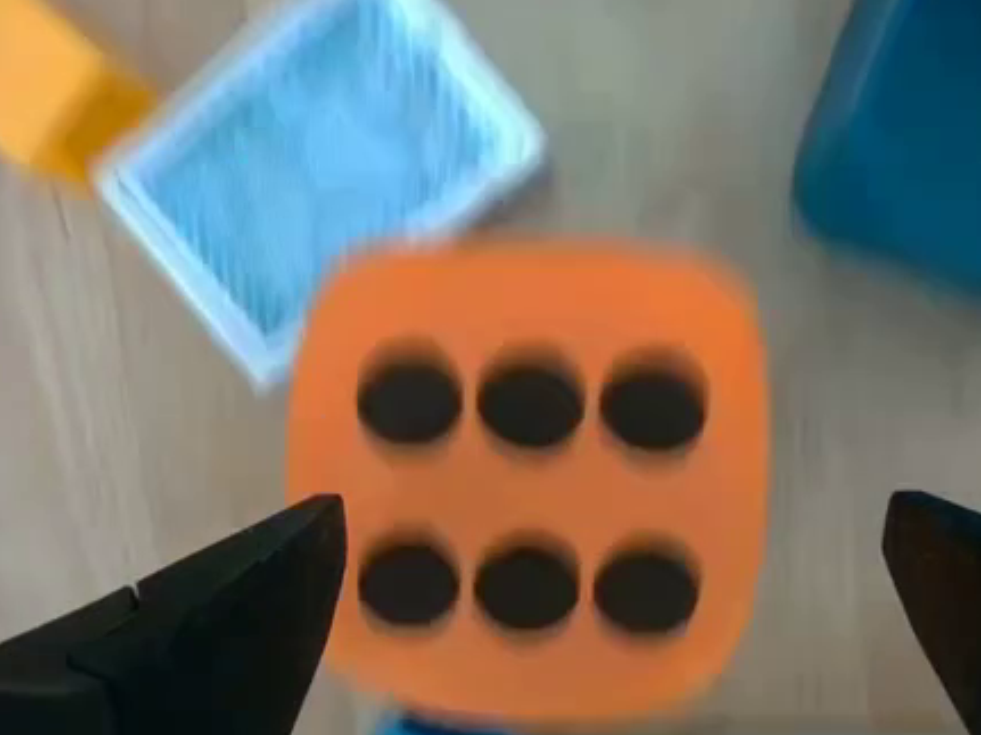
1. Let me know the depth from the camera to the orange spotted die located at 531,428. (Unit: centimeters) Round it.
11
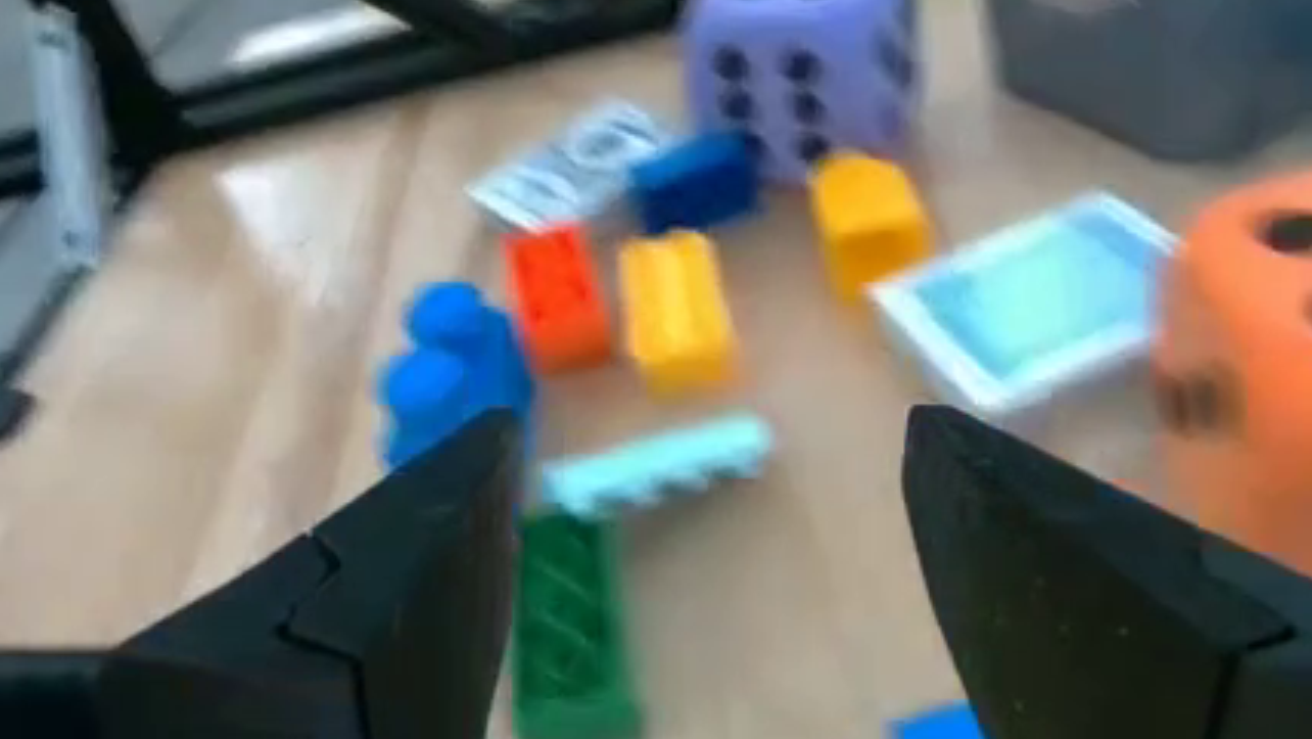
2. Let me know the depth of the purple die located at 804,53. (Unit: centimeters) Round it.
38
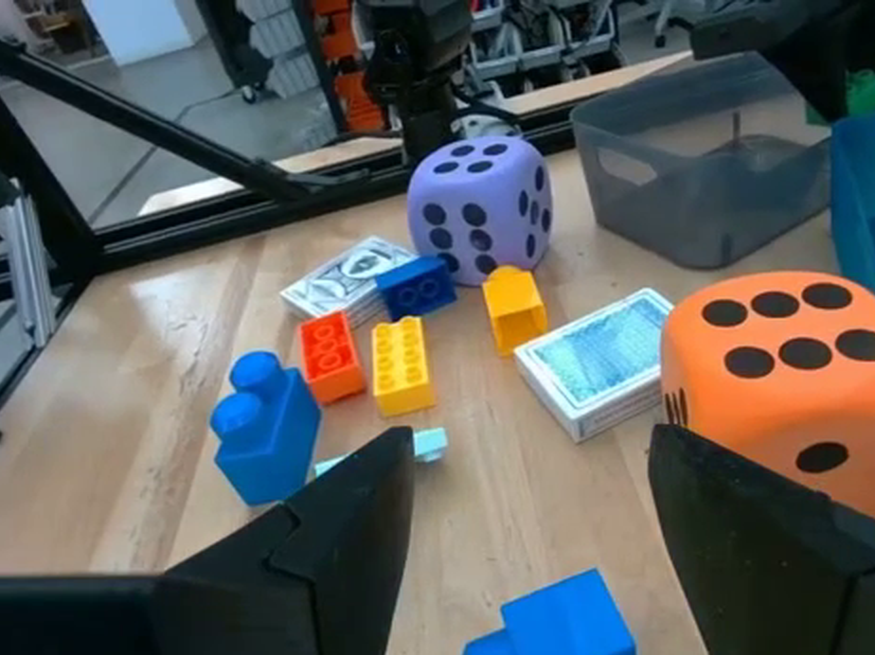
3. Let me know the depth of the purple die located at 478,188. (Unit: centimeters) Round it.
38
